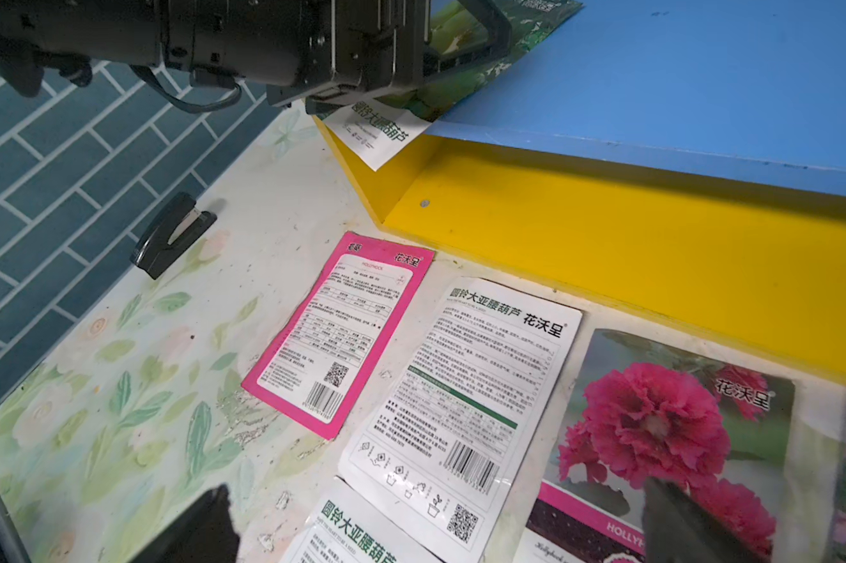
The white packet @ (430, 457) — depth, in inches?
11.4 in
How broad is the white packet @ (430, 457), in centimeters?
10.3 cm
